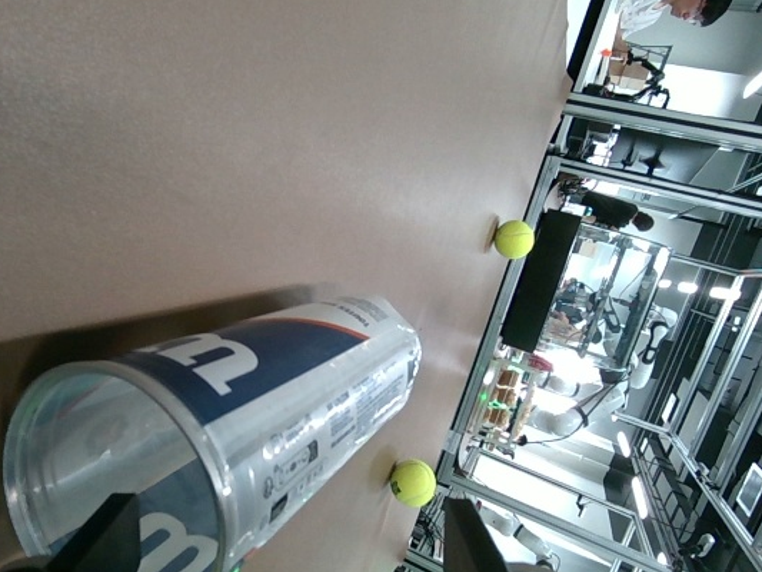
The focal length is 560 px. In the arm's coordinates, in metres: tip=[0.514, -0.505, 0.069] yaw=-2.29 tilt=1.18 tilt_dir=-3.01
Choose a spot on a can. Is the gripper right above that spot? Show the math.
Can: pixel (226, 423)
Going straight down, the gripper lands at: (193, 480)
Error right in the picture ≈ 0.001 m
Error up in the picture ≈ 0.040 m
Picture right, in the arm's axes = (cos(yaw), sin(yaw)) = (cos(-2.29), sin(-2.29)) = (-0.659, -0.752)
Picture up, in the arm's axes = (-sin(yaw), cos(yaw)) = (0.752, -0.659)
Move = error right × picture right + error up × picture up = 0.001 × (-0.659, -0.752) + 0.040 × (0.752, -0.659) = (0.029, -0.027) m
Target = tip + move = (0.514, -0.505) + (0.029, -0.027) = (0.543, -0.532) m
Length of the move = √(0.029² + (-0.027)²) = 0.040 m
Lined up (within 0.02 m)? 0.040 ≥ 0.02, so no
